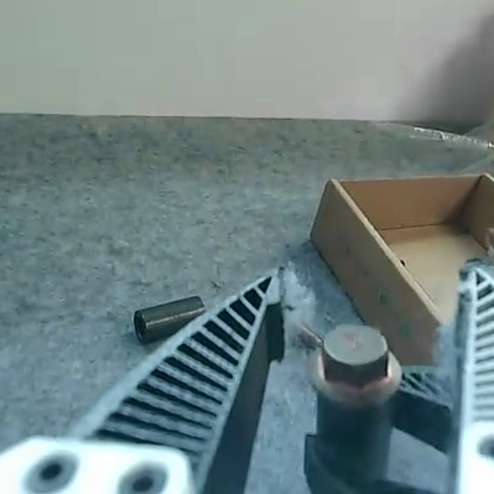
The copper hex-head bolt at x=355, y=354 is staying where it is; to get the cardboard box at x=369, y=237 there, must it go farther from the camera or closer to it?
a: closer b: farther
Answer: a
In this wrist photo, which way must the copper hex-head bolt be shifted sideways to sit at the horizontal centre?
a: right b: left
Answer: b
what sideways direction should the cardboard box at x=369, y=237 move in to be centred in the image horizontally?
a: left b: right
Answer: a
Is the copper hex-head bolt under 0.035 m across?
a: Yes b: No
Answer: a
